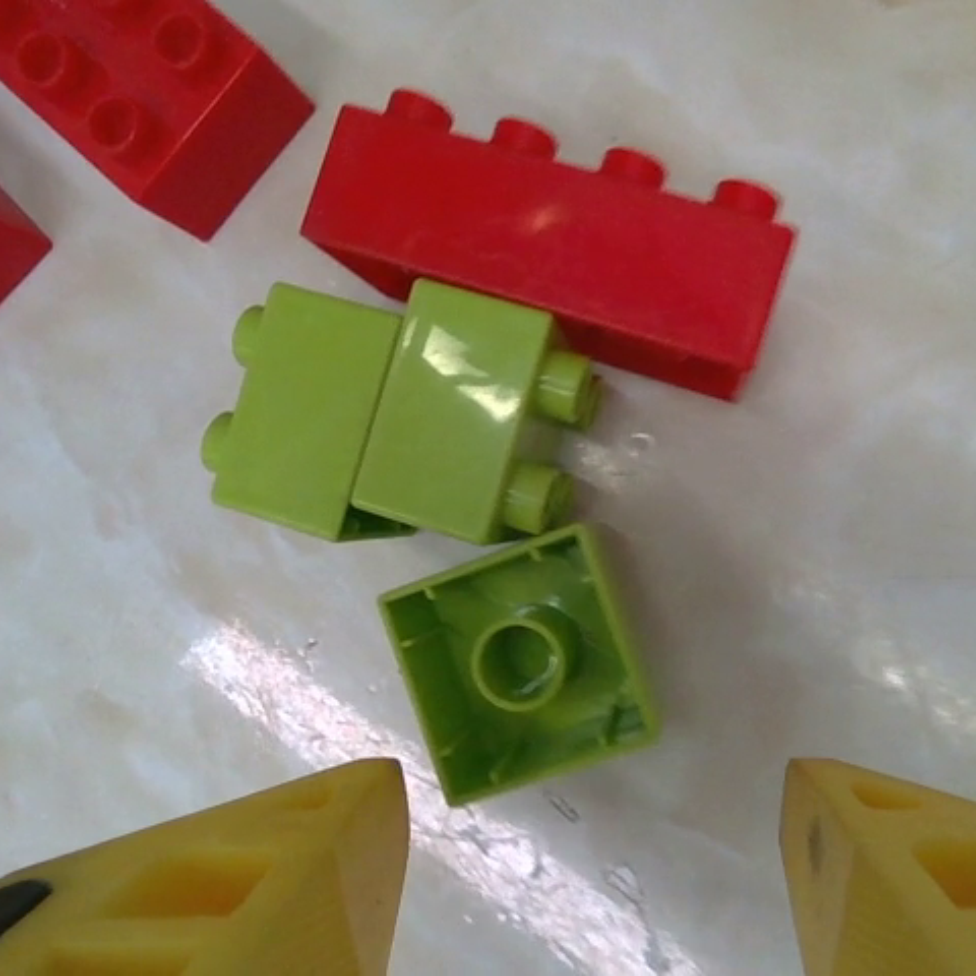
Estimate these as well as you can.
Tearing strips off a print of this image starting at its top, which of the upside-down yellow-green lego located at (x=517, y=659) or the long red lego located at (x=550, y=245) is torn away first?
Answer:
The long red lego
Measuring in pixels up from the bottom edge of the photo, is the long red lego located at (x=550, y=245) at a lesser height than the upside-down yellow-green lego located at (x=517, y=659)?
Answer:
No
